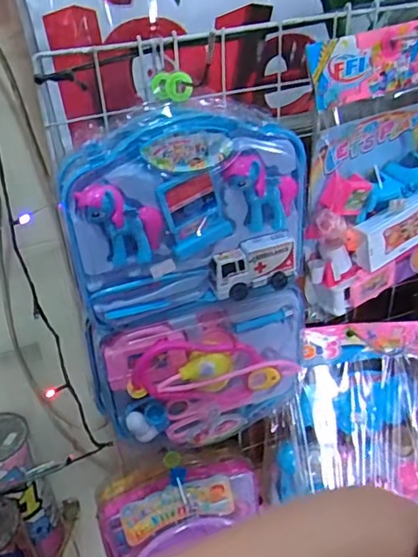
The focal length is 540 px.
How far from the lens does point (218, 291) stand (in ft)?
1.68

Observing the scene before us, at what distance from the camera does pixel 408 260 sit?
0.61 metres

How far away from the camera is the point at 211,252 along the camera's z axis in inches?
19.72

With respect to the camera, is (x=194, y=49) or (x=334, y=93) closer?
(x=334, y=93)

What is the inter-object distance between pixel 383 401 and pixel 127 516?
1.165ft

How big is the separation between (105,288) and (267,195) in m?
0.17

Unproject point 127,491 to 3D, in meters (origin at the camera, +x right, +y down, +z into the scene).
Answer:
(-0.104, 0.274, 0.701)

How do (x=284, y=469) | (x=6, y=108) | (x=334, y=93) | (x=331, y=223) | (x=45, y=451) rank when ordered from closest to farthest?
(x=334, y=93) → (x=331, y=223) → (x=6, y=108) → (x=284, y=469) → (x=45, y=451)

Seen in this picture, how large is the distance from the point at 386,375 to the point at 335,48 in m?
0.42

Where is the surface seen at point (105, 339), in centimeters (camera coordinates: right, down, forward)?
(-9.7, 5.7, 50.9)

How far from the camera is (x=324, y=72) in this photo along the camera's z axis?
18.21 inches

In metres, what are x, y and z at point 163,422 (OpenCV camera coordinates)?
(-0.048, 0.149, 0.565)

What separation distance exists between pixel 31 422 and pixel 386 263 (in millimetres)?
622

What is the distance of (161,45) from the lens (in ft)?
1.54

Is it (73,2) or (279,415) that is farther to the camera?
(279,415)

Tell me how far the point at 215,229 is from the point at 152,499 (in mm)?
368

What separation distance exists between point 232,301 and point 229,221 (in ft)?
0.26

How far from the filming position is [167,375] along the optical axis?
0.55 m

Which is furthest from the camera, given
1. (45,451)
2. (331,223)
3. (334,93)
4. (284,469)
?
(45,451)

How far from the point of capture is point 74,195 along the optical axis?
1.423 feet

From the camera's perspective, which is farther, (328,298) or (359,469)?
(359,469)

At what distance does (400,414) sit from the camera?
0.73 metres

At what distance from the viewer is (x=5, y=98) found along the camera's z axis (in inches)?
25.97
